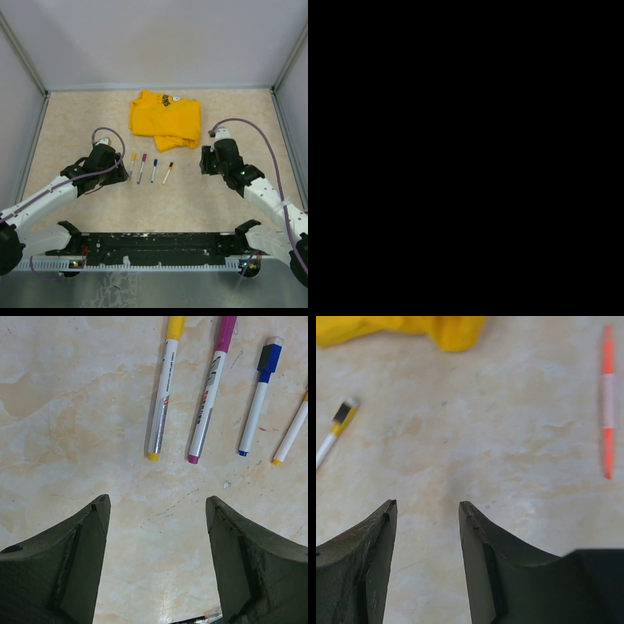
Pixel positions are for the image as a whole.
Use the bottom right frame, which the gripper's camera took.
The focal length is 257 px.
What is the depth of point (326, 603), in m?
0.055
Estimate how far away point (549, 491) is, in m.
0.240
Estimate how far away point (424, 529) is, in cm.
25.7
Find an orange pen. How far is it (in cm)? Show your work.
Position in the image: (608, 401)
Edge pixels: (608, 326), (608, 477)
Apparent size = 477 - 326 = 151 px
Actual size ~ 13.8 cm
Depth = focal length * actual size / apparent size = 257 * 13.8 / 151 = 23.5 cm
